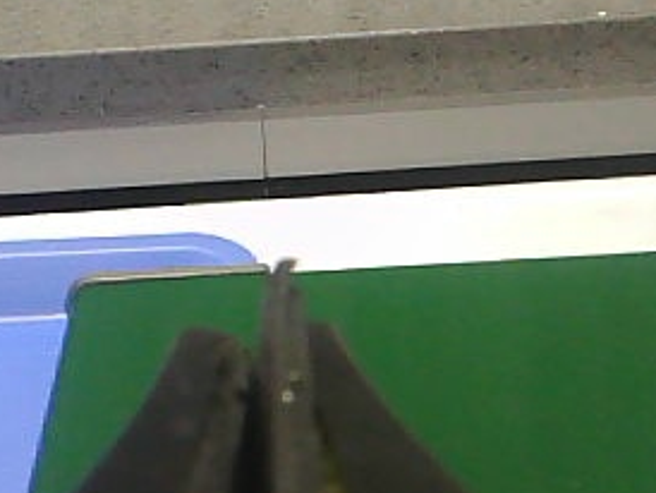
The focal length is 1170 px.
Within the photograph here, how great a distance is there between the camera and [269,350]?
0.363 ft

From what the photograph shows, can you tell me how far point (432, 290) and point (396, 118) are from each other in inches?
7.51

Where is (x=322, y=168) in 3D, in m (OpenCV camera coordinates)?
(-0.003, -0.042, 0.641)

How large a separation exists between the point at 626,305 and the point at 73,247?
253 mm

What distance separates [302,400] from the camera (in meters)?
0.099

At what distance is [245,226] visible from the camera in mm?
622

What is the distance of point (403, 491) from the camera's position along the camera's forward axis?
0.281 ft

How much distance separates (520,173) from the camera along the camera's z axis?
25.60 inches

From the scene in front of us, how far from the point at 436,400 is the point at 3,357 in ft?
0.726

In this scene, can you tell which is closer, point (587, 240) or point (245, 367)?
point (245, 367)

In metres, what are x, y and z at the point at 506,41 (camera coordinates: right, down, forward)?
(0.091, -0.105, 0.602)

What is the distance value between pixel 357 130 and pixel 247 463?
0.533m

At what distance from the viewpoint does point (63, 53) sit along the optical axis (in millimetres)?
588

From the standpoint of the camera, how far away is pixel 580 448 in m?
0.380

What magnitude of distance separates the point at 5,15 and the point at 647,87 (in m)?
0.348

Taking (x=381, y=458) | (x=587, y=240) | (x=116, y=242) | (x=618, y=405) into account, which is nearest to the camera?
(x=381, y=458)

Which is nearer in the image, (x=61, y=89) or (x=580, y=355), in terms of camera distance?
(x=580, y=355)

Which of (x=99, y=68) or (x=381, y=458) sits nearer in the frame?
(x=381, y=458)

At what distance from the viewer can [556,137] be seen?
638 mm

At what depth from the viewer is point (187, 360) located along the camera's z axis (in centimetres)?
10.7

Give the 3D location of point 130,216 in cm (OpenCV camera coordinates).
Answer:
(-10.7, -1.6, 63.2)

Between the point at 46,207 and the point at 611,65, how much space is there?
0.312 metres

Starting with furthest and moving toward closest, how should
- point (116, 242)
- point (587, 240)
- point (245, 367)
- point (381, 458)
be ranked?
1. point (587, 240)
2. point (116, 242)
3. point (245, 367)
4. point (381, 458)
